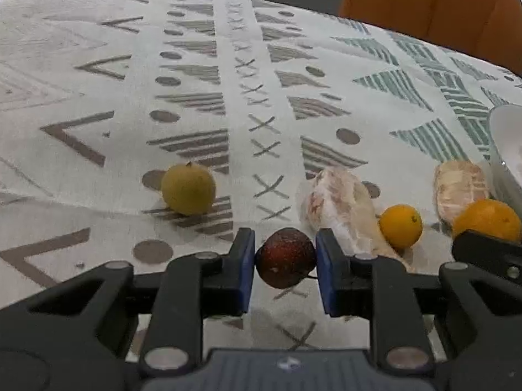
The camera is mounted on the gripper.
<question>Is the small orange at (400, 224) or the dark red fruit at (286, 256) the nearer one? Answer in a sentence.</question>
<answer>Between the small orange at (400, 224) and the dark red fruit at (286, 256), the one more in the foreground is the dark red fruit.</answer>
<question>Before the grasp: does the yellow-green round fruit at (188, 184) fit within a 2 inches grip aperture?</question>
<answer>yes</answer>
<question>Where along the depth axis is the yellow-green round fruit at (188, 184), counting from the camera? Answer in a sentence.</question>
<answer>The distance from the camera to the yellow-green round fruit at (188, 184) is 19.3 centimetres.</answer>
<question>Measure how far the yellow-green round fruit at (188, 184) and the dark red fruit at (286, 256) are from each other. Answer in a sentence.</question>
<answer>The real-world distance between the yellow-green round fruit at (188, 184) and the dark red fruit at (286, 256) is approximately 8.2 centimetres.</answer>
